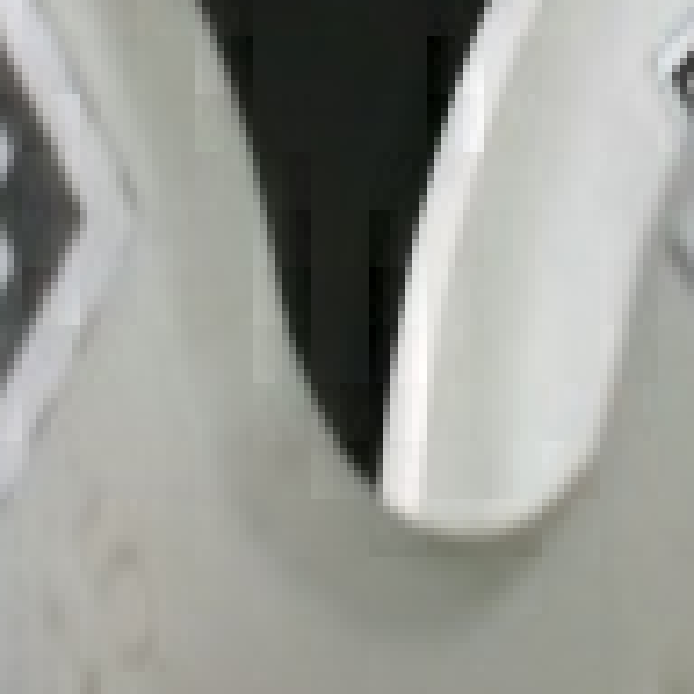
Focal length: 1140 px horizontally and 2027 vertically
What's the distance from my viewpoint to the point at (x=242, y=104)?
~9 inches
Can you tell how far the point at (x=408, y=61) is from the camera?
~9 inches
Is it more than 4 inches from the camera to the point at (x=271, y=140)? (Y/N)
Y
